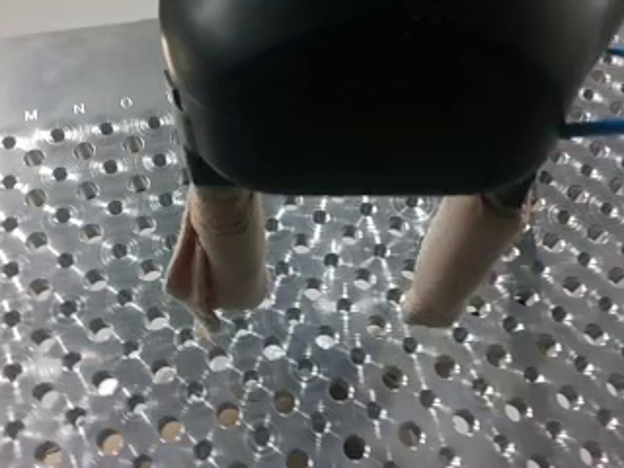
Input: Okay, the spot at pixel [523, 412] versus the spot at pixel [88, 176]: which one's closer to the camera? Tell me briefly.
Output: Closer: the spot at pixel [523, 412]
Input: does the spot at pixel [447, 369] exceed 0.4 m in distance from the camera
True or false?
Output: false
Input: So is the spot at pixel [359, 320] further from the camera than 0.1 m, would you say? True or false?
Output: true
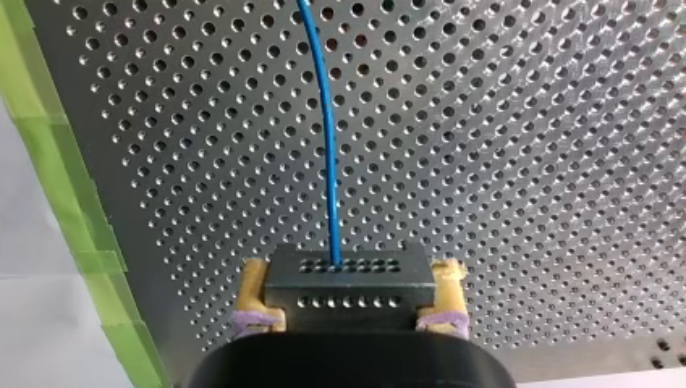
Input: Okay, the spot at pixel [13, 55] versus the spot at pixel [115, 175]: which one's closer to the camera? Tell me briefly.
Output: Closer: the spot at pixel [13, 55]
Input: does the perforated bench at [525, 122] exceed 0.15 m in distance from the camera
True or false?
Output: true
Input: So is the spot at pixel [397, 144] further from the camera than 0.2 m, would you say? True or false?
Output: true
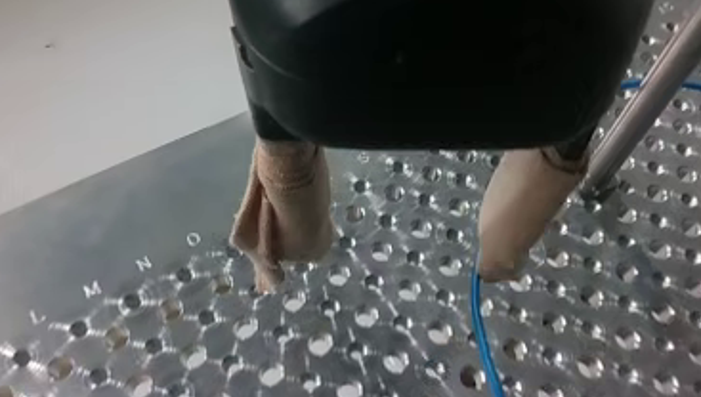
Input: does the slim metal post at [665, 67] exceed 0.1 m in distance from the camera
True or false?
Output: true
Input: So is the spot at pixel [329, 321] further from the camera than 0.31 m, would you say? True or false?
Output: false
